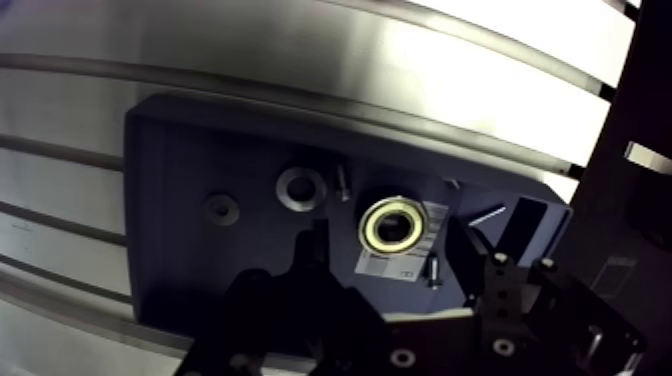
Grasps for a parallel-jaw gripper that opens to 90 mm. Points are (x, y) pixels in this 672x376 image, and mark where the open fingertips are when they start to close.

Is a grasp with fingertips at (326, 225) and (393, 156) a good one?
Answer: No

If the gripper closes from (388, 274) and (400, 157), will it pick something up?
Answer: No

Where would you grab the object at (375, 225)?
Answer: [[339, 241], [448, 199]]

